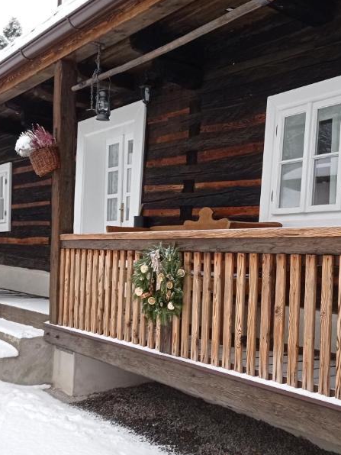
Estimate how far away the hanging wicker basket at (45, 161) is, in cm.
533.6
